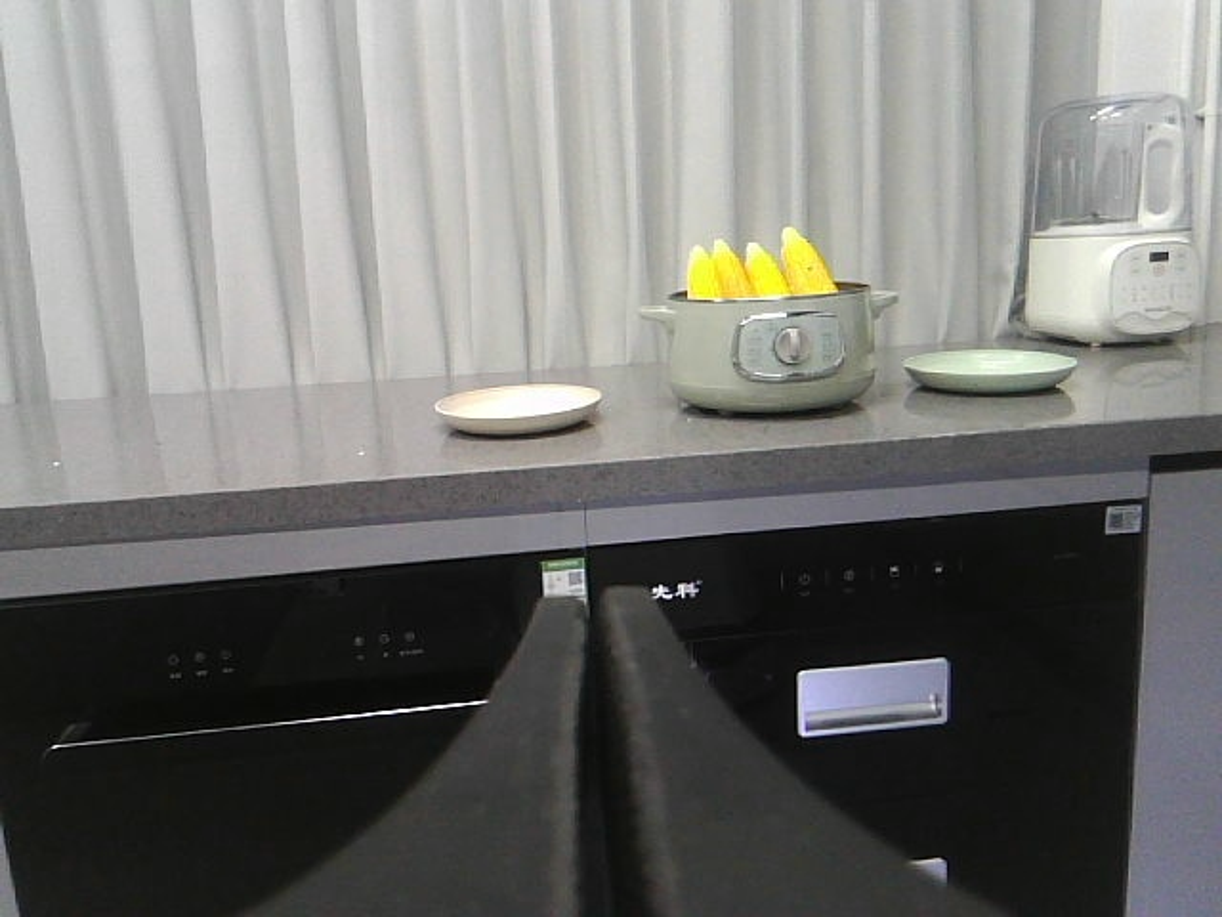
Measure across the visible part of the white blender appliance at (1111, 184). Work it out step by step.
True size ≈ 35.4 cm
Edges: (1111, 96), (1111, 342)
Size in the image = 342 - 96 = 246 px
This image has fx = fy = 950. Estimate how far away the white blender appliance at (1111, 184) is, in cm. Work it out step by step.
Depth = focal length * true size / size in the image = 950 * 35.4 / 246 = 136.7 cm
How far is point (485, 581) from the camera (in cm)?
92.5
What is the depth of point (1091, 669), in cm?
100.9
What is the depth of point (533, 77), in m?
1.42
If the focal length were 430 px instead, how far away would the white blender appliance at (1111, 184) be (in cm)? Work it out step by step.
Depth = focal length * true size / size in the image = 430 * 35.4 / 246 = 61.9 cm
